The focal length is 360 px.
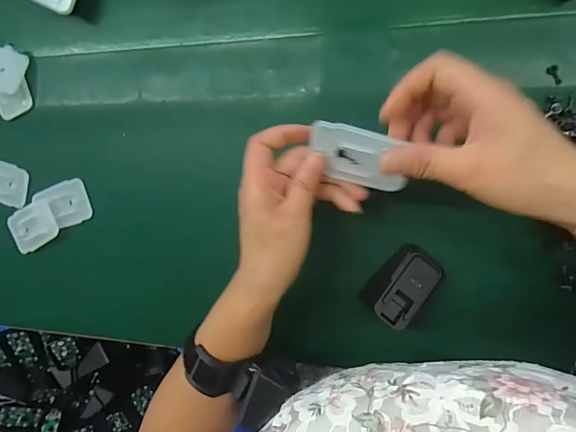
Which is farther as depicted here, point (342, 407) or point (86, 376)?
point (86, 376)

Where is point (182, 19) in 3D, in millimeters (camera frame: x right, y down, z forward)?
(-100, -186, 339)

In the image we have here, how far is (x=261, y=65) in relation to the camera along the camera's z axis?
12.49 inches

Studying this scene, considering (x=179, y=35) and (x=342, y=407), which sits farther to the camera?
(x=179, y=35)

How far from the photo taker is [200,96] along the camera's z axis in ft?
1.093

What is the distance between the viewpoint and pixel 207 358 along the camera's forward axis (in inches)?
11.01

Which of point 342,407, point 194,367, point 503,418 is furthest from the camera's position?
point 194,367

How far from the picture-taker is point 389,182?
26.3cm

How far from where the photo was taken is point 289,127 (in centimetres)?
26.4

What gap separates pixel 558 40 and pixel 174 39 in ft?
1.031

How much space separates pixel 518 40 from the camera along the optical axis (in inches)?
10.99

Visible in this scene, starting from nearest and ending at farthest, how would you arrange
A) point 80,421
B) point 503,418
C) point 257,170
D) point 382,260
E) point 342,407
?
1. point 503,418
2. point 342,407
3. point 257,170
4. point 382,260
5. point 80,421

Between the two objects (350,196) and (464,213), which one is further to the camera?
(464,213)

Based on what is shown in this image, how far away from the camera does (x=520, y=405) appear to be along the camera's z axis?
0.183 metres

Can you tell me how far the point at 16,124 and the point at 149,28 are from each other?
0.170m

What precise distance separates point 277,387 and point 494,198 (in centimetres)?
19.8

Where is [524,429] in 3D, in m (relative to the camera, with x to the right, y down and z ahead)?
(0.115, 0.104, 0.180)

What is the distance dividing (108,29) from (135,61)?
59 mm

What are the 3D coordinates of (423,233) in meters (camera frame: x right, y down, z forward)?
(0.115, 0.014, 0.312)

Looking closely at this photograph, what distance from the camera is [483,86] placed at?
0.660 feet

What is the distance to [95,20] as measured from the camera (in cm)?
35.9

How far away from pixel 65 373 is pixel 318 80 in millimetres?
582

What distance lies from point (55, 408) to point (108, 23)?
56.4cm
